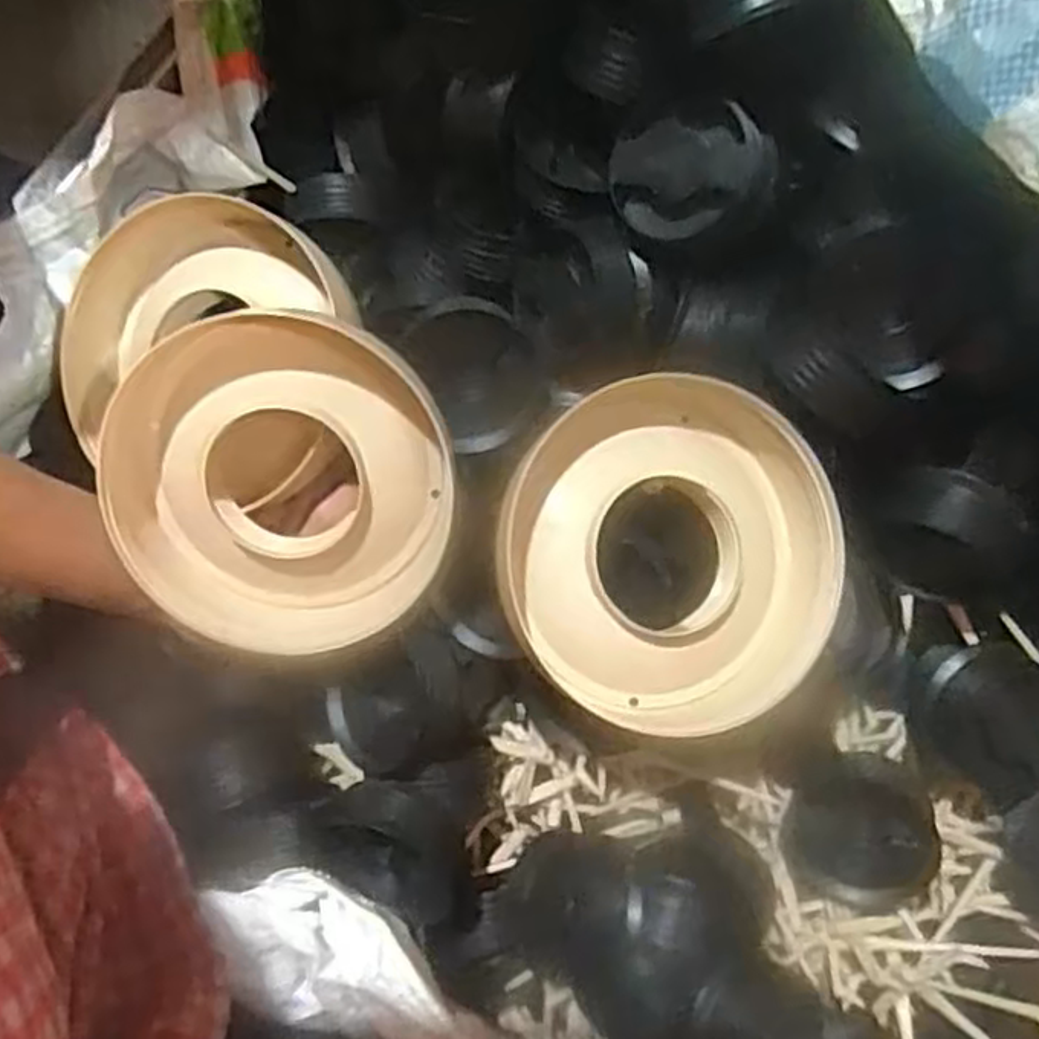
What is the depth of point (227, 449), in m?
0.46
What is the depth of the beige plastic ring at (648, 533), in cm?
48.3
